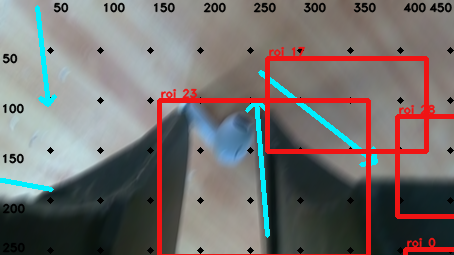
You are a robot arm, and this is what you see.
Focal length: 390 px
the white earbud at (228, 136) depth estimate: 6.0in
